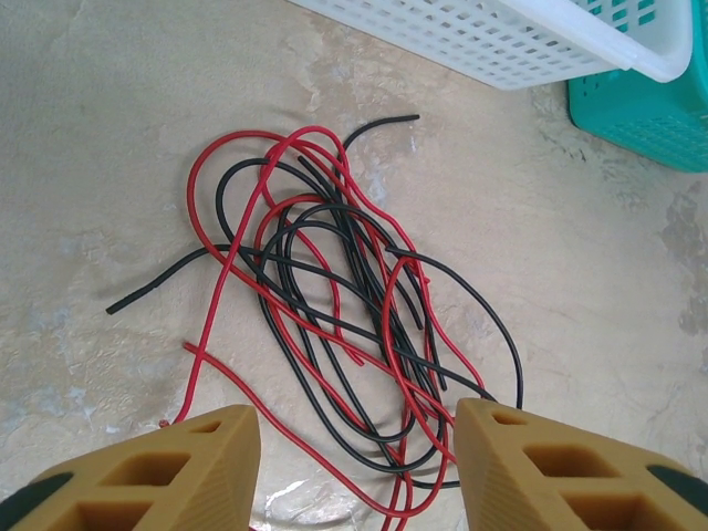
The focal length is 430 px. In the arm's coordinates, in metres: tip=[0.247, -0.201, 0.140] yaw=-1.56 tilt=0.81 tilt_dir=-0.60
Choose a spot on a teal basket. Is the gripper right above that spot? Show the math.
Teal basket: at (647, 116)
Where the gripper would land: (214, 377)
Error right in the image ≈ 0.275 m
Error up in the image ≈ 0.177 m
Image right, in the arm's axes = (cos(yaw), sin(yaw)) = (cos(-1.56), sin(-1.56)) = (0.011, -1.000)
Image up, in the arm's axes = (-sin(yaw), cos(yaw)) = (1.000, 0.011)
Move = error right × image right + error up × image up = 0.275 × (0.011, -1.000) + 0.177 × (1.000, 0.011) = (0.180, -0.273) m
Goal = tip + move = (0.247, -0.201) + (0.180, -0.273) = (0.427, -0.474) m
Length of the move = √(0.180² + (-0.273)²) = 0.327 m
Lined up (within 0.02 m)? 0.327 ≥ 0.02, so no
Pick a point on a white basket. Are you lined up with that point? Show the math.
White basket: at (505, 43)
Where the gripper would land: (214, 377)
Error right in the image ≈ 0.131 m
Error up in the image ≈ 0.182 m
Image right, in the arm's axes = (cos(yaw), sin(yaw)) = (cos(-1.56), sin(-1.56)) = (0.011, -1.000)
Image up, in the arm's axes = (-sin(yaw), cos(yaw)) = (1.000, 0.011)
Move = error right × image right + error up × image up = 0.131 × (0.011, -1.000) + 0.182 × (1.000, 0.011) = (0.183, -0.129) m
Goal = tip + move = (0.247, -0.201) + (0.183, -0.129) = (0.430, -0.330) m
Length of the move = √(0.183² + (-0.129)²) = 0.224 m
Lined up (within 0.02 m)? 0.224 ≥ 0.02, so no
